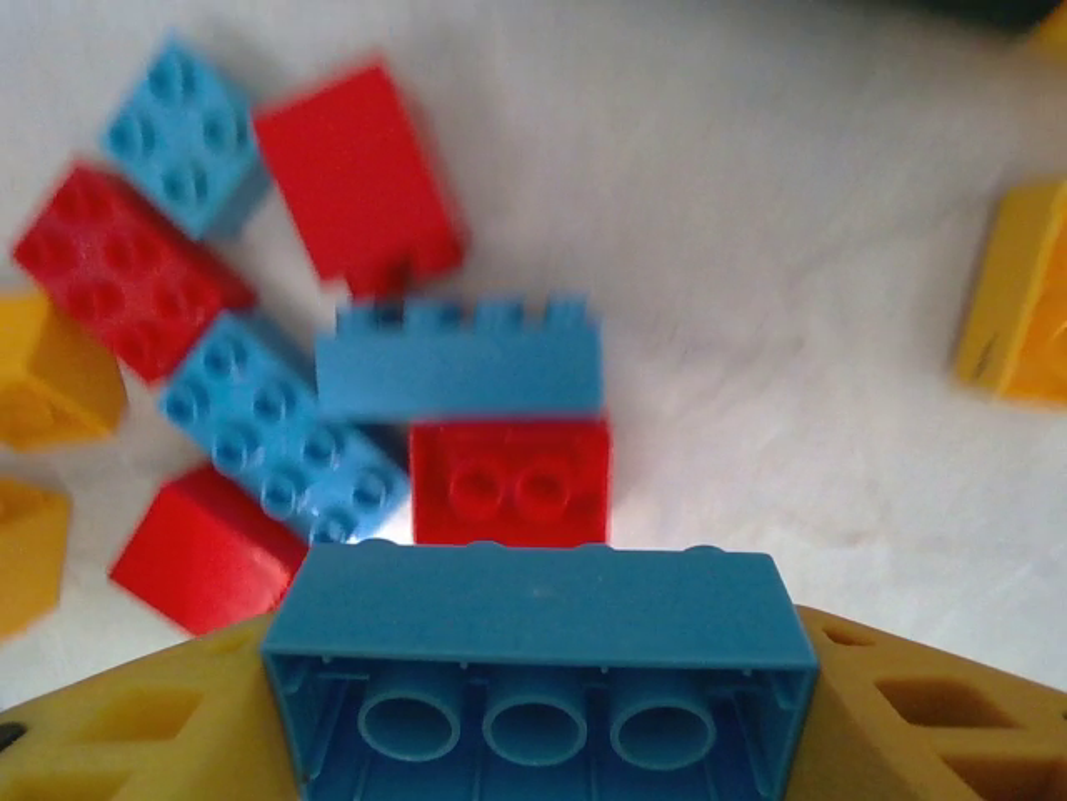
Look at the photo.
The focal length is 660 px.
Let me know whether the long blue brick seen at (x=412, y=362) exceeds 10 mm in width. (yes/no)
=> Yes.
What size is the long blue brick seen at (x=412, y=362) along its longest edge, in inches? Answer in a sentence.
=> Measured end to end, the long blue brick seen at (x=412, y=362) is approximately 2.5 in.
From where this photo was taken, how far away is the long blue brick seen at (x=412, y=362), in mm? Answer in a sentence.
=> The long blue brick seen at (x=412, y=362) is at a depth of 143 mm.
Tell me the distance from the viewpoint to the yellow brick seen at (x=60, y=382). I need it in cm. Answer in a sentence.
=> From where the picture was taken, the yellow brick seen at (x=60, y=382) is about 16.4 cm away.
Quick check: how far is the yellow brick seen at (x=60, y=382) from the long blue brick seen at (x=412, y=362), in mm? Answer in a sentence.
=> The segment joining the yellow brick seen at (x=60, y=382) and the long blue brick seen at (x=412, y=362) has a length of 95 mm.
